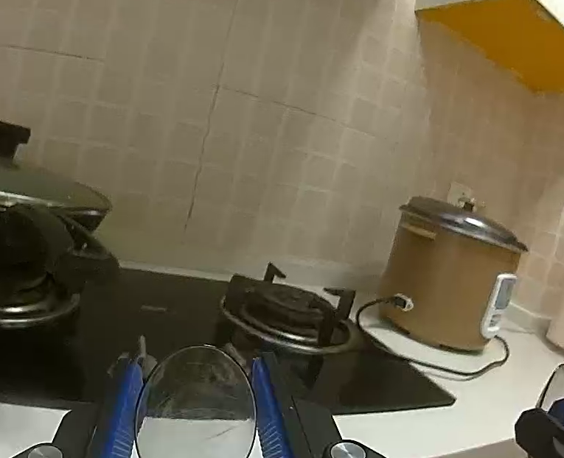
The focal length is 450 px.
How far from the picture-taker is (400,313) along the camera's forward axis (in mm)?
818

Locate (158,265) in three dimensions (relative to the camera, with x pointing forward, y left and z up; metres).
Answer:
(0.851, 0.236, -0.070)

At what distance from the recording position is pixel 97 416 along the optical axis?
0.287 feet

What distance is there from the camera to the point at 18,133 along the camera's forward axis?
47.8 cm

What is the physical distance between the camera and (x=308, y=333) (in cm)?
63.0

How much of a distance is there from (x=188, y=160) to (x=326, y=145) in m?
0.305

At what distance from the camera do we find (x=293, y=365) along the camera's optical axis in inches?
21.54

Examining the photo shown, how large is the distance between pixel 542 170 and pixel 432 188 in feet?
1.380

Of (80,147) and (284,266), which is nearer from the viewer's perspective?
(80,147)

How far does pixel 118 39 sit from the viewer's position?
0.739m

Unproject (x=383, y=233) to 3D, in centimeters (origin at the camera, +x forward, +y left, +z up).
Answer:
(109.1, -24.7, -0.9)

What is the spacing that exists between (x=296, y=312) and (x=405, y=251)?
0.297 metres

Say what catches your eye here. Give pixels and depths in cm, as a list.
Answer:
- metal spoon (195,420): 12.0 cm

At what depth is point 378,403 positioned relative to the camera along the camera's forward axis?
1.650ft

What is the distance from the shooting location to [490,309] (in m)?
0.763

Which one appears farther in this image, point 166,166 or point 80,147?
point 166,166

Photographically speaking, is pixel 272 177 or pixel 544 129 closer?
pixel 272 177

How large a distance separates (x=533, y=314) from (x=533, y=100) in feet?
2.118
